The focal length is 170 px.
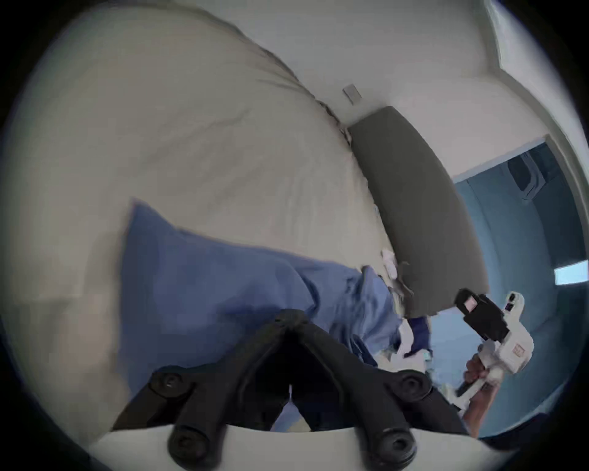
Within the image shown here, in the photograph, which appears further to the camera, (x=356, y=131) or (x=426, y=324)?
(x=356, y=131)

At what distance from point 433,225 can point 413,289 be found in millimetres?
349

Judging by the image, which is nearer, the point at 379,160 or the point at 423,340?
the point at 423,340

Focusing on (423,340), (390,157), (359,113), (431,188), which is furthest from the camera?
(359,113)

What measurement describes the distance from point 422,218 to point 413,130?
655mm

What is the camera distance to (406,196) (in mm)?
852

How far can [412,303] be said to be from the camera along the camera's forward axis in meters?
0.703

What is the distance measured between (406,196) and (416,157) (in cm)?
29.0

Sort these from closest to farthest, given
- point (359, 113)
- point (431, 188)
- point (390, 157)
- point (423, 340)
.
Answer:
point (423, 340)
point (431, 188)
point (390, 157)
point (359, 113)

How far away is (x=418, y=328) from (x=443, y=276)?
0.297 m

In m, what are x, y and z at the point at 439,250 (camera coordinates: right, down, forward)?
(0.715, 0.073, 0.669)

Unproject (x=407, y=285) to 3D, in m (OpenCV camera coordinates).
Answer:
(0.571, 0.249, 0.744)

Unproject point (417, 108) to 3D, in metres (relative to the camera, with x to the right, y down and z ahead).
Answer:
(1.084, -1.133, 1.010)

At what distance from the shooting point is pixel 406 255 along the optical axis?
0.786 m

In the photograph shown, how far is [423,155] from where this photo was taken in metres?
0.805

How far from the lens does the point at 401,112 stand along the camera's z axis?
3.559 feet

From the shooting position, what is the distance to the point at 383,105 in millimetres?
1063

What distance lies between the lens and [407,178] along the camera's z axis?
2.840 feet

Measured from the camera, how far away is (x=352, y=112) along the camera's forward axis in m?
1.160

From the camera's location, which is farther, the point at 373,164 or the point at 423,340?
the point at 373,164

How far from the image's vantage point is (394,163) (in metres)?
0.937

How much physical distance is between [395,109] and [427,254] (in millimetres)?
1147

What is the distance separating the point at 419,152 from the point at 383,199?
410 millimetres
